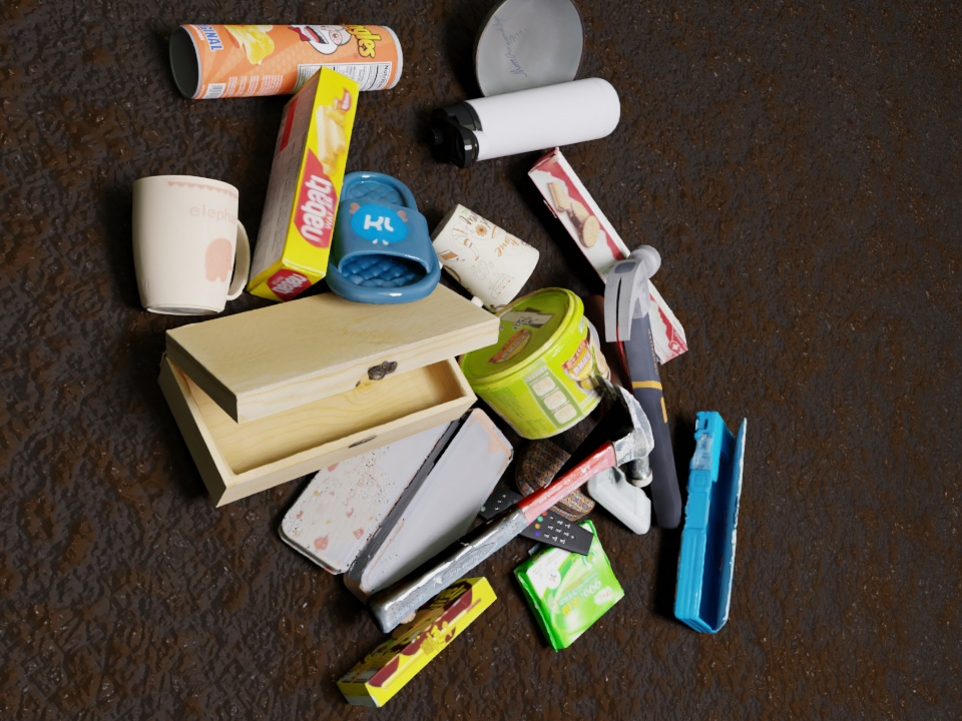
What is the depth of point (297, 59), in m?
0.842
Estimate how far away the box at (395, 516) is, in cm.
86.2
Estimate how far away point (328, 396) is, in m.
0.717
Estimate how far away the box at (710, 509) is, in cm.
106.9
